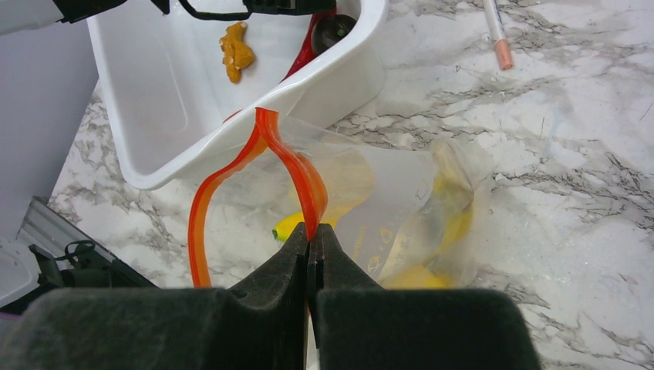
[INFO] the spot at <589, 300> depth from viewpoint: 297 mm
[INFO] the spot at <146, 118> distance from the spot at <589, 300>: 509 mm
[INFO] the spot at <441, 90> distance from the spot at <75, 142>: 670 mm
[INFO] the spot at <146, 118> camera range: 409 mm
[INFO] the spot at <399, 51> camera depth: 407 mm
[INFO] the spot at <75, 142>/the spot at <572, 264> closer to camera: the spot at <572, 264>
